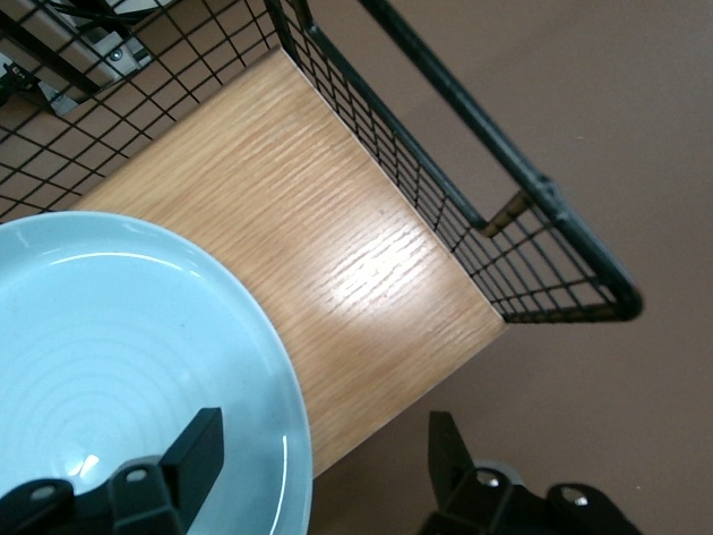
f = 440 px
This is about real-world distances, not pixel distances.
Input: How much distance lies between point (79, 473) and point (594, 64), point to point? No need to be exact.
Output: ~416 mm
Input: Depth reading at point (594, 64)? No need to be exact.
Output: ~339 mm
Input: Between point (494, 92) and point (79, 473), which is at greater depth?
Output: point (494, 92)
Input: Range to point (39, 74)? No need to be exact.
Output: ~325 mm
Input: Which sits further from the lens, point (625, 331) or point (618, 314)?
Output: point (625, 331)
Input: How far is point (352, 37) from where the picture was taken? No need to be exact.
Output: ~361 mm
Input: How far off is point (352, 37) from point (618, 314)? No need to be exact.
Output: ~345 mm
